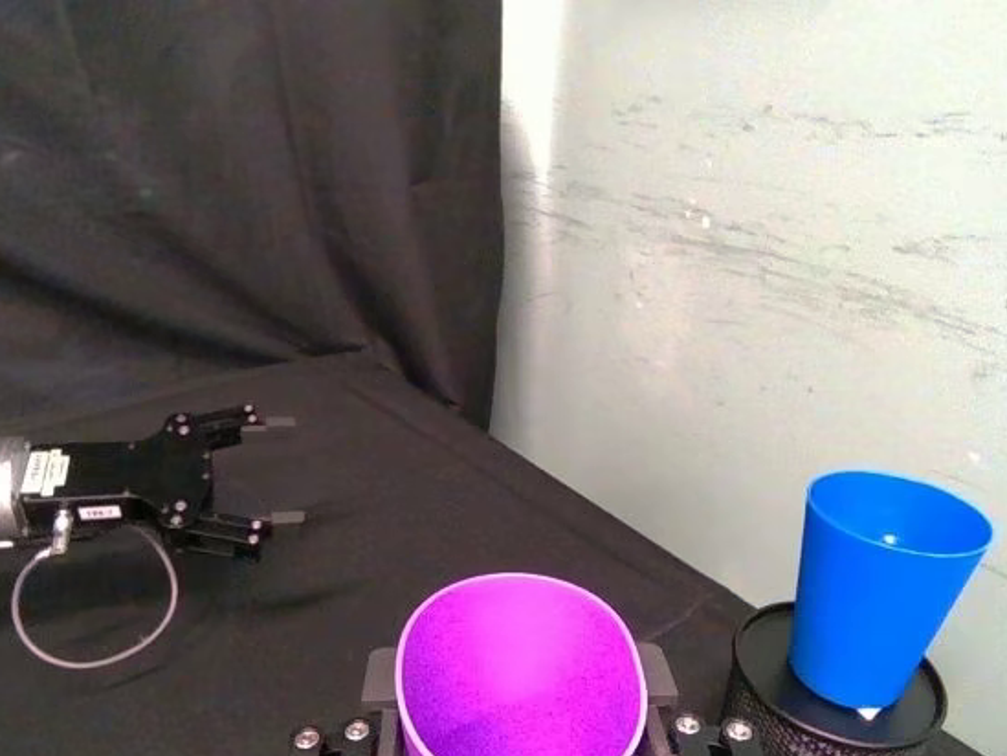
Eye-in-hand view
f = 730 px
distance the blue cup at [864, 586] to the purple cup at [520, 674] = 15.9 cm
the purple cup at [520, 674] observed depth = 17.1 cm
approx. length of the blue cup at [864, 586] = 9.4 cm
